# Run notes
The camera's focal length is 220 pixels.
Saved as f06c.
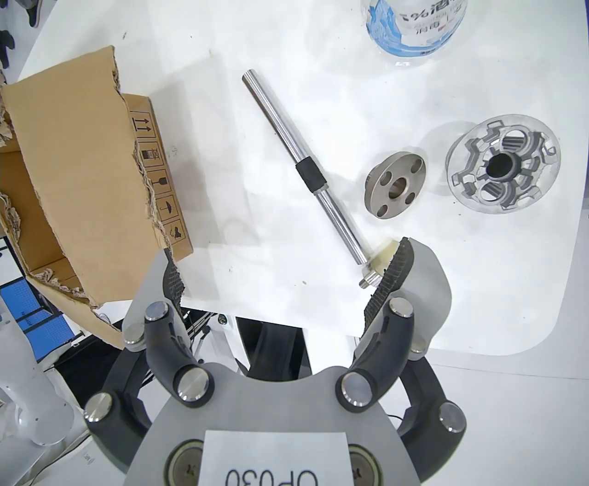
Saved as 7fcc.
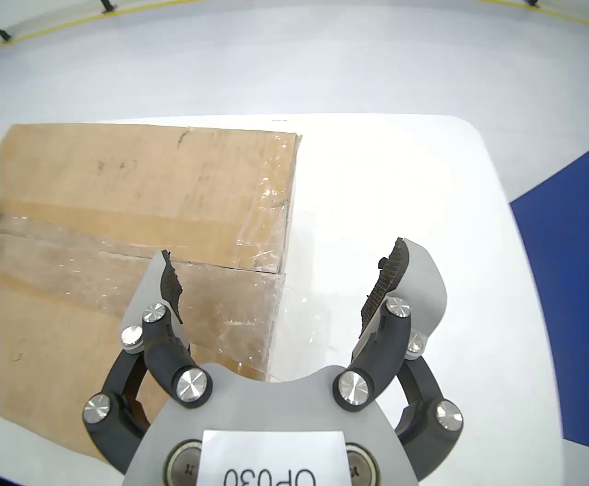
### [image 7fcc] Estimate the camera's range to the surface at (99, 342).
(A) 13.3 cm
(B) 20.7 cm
A

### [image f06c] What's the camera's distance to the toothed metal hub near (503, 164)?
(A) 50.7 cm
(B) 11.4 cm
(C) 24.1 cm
B

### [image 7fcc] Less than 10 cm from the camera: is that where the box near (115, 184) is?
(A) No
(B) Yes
A

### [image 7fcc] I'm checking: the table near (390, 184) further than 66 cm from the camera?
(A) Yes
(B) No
B

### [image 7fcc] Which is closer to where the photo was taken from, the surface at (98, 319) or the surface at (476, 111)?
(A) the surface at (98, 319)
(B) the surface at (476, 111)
A

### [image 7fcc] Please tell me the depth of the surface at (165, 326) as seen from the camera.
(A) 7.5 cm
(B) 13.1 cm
A

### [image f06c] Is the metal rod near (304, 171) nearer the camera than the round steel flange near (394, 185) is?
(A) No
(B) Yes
A

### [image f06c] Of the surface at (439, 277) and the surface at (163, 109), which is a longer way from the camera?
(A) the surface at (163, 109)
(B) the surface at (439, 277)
A

